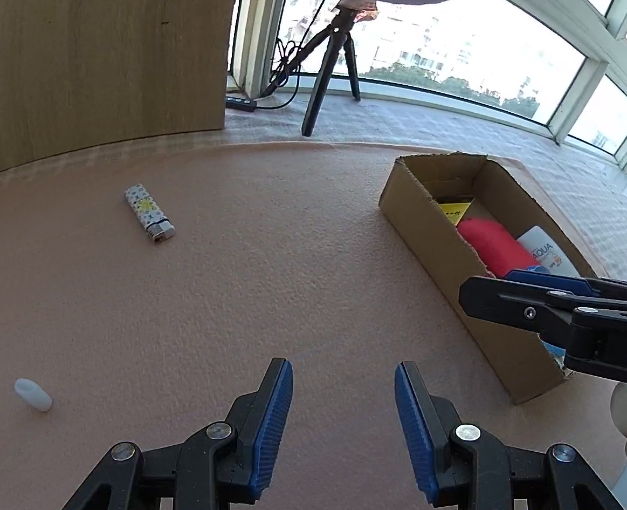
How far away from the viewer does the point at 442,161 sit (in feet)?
1.140

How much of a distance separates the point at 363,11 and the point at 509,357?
46.6 cm

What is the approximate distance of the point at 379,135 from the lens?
483 mm

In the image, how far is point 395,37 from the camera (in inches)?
21.13

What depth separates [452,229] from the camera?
0.259 metres

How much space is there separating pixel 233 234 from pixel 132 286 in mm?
102

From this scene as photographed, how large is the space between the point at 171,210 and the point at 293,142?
0.182 meters

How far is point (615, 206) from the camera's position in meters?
0.625

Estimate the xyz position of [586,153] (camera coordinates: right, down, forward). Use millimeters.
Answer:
(987, -403, 874)

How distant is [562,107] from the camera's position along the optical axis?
726mm

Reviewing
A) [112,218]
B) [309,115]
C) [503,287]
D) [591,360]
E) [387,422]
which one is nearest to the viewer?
[591,360]

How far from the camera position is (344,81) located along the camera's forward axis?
1.864ft

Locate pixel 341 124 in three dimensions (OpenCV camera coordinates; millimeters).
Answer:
(40, -200, 482)

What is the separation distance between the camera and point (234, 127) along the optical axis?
42.6 cm

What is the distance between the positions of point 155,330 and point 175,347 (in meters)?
0.022

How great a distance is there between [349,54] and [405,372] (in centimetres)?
49.9

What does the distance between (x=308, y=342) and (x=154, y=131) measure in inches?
13.37

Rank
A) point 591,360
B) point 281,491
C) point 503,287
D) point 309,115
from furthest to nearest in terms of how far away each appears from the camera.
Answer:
point 309,115, point 281,491, point 503,287, point 591,360

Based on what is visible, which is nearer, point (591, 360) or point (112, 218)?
point (591, 360)

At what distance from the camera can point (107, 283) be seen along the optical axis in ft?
0.789

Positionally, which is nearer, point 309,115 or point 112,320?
point 112,320

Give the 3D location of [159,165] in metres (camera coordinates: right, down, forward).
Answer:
(-0.179, -0.105, 0.347)

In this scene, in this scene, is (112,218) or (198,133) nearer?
(112,218)
